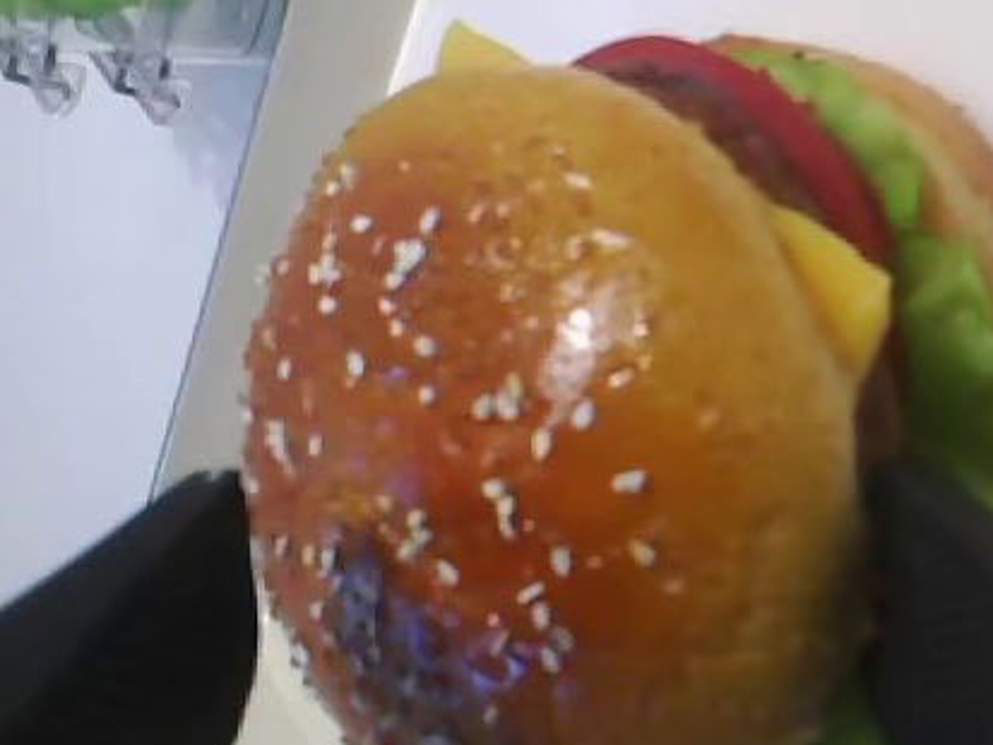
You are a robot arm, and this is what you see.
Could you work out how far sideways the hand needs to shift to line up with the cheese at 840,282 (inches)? Roughly 1 inch to the right for the cheese at 840,282.
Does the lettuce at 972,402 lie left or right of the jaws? Easy: right.
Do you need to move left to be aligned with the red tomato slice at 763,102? No.
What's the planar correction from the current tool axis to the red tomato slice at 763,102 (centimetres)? Aligning the claw with the red tomato slice at 763,102 in the gripper frame takes 3 centimetres to the right and 4 centimetres up.
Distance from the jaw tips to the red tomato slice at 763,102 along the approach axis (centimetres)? Looks like 3 centimetres.
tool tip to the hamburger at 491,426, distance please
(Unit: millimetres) The fingertips are 31 millimetres from the hamburger at 491,426.
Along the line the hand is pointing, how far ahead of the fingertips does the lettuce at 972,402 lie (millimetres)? Looks like 18 millimetres.
